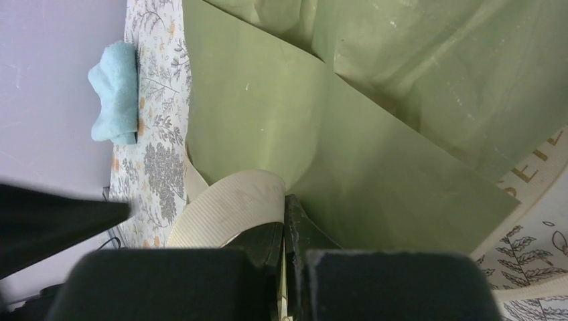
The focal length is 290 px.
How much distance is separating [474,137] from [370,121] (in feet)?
0.114

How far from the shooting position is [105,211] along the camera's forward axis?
0.163 m

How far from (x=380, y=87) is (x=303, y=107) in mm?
40

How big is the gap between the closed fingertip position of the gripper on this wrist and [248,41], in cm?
8.8

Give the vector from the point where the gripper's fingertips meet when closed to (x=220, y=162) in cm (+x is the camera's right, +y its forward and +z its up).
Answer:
(-4.3, 4.4, 1.9)

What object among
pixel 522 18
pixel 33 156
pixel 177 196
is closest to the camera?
pixel 522 18

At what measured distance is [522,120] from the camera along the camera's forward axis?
0.292 ft

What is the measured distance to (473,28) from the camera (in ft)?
0.294

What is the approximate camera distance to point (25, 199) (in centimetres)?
15.2

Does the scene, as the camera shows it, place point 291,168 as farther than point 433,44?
Yes

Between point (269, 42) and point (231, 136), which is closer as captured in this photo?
point (269, 42)

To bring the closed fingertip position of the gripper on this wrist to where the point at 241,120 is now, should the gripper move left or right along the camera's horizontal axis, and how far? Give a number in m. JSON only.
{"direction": "left", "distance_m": 0.026}

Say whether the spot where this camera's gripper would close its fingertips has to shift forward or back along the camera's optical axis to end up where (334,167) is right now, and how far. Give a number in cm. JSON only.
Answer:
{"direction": "back", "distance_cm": 2.4}

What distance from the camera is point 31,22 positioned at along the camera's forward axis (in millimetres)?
485

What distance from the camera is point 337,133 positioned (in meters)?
0.122

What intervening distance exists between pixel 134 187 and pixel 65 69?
0.885ft

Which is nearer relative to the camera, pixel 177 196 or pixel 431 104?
pixel 431 104

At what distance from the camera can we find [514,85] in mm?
87

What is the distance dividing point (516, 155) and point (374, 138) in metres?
0.045

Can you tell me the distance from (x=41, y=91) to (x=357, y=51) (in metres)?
0.649

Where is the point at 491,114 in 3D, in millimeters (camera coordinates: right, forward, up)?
(66, 92, 16)

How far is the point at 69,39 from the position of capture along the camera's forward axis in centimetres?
52.3

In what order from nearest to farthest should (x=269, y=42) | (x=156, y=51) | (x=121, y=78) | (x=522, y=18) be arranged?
(x=522, y=18)
(x=269, y=42)
(x=156, y=51)
(x=121, y=78)

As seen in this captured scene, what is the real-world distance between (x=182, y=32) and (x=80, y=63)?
1.112 ft

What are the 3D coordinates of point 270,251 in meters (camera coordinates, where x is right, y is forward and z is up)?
(-0.004, 0.076, -0.023)

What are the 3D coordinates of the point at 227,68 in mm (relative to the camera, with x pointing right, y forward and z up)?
(-36, 174, 57)

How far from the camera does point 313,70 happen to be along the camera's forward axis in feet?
0.430
